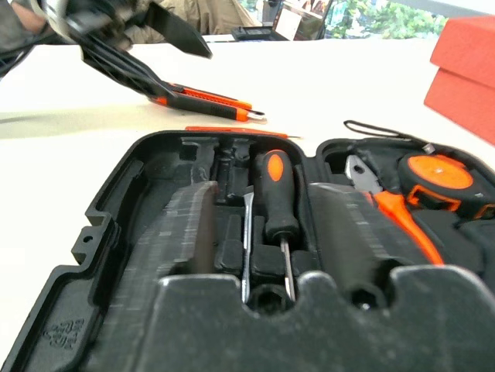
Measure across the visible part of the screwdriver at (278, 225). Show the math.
Real size ≈ 2.1 cm
Edge pixels: (265, 226), (298, 224)
Size in the image = sqrt((298 - 265)^2 + (226 - 224)^2) = 33 px
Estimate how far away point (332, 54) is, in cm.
56.7
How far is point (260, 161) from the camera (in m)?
0.254
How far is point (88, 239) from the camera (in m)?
0.173
